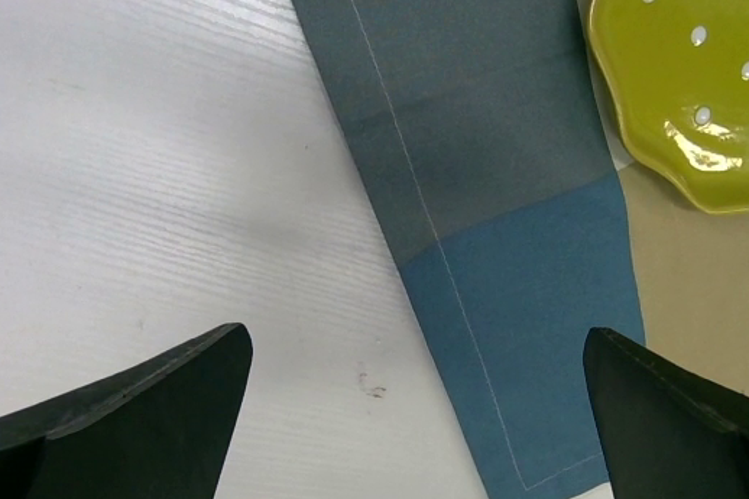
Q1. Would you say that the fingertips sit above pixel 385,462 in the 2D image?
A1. Yes.

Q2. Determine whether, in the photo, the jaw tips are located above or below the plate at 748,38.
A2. The jaw tips appear below the plate at 748,38 in the photo.

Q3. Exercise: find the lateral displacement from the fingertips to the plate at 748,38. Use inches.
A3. I'd say 5.5in right.

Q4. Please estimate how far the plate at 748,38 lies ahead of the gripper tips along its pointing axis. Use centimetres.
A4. Roughly 15.3cm.

